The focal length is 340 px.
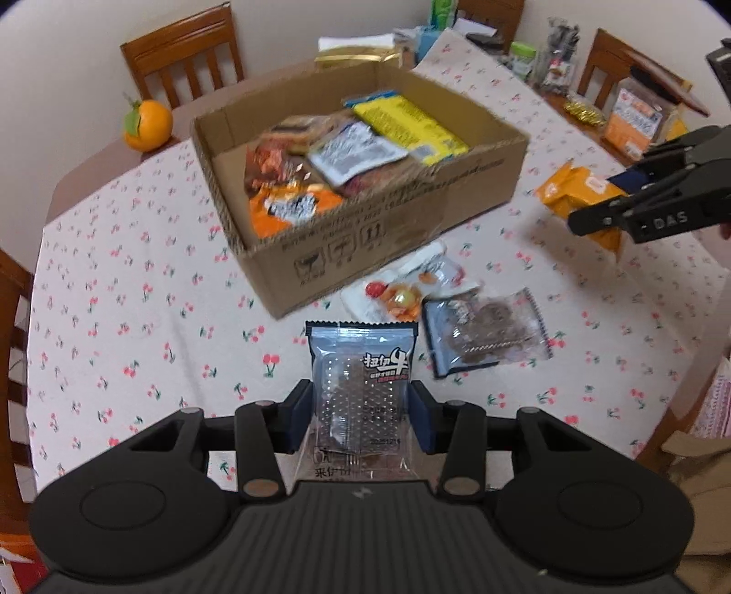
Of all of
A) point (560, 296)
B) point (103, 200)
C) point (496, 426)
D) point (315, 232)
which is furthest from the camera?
point (103, 200)

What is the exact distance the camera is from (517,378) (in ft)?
0.690

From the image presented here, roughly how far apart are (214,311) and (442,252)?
18.4 cm

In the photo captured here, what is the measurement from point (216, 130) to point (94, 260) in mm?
198

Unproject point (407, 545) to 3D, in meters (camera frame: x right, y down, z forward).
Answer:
(0.007, 0.038, 0.045)

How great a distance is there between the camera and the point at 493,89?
1.416 feet

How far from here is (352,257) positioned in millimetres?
231

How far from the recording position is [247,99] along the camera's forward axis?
312 millimetres

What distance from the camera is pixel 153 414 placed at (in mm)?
204

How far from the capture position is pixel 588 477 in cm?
5.5

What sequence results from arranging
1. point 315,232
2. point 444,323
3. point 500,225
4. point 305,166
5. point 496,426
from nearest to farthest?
point 496,426 → point 315,232 → point 444,323 → point 500,225 → point 305,166

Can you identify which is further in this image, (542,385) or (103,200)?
(103,200)

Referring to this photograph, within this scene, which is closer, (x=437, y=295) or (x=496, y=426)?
(x=496, y=426)

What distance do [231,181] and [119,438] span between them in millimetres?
258

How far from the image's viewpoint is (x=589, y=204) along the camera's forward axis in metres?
0.187

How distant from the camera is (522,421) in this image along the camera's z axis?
84 mm

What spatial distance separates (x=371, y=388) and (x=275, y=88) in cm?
34.8

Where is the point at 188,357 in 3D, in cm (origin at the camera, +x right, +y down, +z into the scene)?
(-12.8, 3.7, 22.7)

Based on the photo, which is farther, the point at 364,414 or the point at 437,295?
the point at 437,295

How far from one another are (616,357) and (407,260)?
18.9 cm

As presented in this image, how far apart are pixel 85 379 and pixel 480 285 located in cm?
34.1

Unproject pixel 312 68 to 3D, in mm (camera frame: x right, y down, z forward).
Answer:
(-92, -443, 511)

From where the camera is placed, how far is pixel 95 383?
21.5cm
